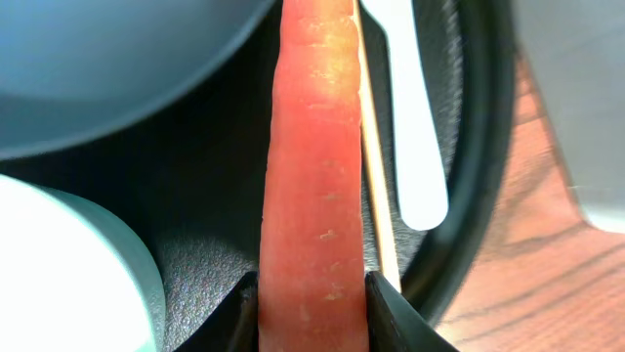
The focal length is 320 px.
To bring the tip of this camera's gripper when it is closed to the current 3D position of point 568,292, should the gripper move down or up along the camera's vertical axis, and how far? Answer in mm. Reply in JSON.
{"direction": "down", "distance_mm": 31}

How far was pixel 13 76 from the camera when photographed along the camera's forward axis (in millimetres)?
120

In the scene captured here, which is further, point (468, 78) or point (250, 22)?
point (468, 78)

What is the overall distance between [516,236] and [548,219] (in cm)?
2.1

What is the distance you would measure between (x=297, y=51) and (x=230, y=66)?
0.056 m

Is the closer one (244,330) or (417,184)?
(244,330)

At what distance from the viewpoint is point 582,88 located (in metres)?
0.142

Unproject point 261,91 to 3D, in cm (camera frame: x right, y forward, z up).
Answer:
(-2.4, 13.9, 3.7)

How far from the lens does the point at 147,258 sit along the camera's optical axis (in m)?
0.127

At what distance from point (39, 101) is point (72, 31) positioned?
0.031m

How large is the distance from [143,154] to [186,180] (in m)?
0.020

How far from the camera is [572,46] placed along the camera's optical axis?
138mm

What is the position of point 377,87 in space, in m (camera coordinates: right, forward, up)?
(0.028, 0.145, 0.040)

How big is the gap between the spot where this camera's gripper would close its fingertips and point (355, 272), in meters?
0.022

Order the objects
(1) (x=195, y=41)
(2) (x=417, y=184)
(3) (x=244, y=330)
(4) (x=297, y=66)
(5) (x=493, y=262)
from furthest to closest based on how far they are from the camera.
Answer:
(5) (x=493, y=262) > (2) (x=417, y=184) > (1) (x=195, y=41) > (4) (x=297, y=66) > (3) (x=244, y=330)

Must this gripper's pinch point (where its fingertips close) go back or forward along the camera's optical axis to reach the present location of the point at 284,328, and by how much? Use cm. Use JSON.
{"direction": "back", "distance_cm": 2.2}

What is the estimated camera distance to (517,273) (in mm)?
168

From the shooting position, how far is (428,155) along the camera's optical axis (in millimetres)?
146

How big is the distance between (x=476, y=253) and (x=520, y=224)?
0.045m

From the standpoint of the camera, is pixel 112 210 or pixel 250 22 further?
pixel 112 210

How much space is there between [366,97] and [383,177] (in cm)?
3.7

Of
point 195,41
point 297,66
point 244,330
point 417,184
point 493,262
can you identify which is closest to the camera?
point 244,330

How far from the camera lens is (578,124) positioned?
0.494 feet

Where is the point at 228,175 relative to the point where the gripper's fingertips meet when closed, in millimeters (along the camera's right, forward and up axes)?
(-37, 43, 34)

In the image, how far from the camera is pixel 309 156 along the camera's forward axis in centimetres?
8.2

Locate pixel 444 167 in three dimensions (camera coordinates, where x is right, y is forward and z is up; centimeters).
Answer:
(6.2, 15.0, 0.4)

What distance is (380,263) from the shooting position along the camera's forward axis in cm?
14.7
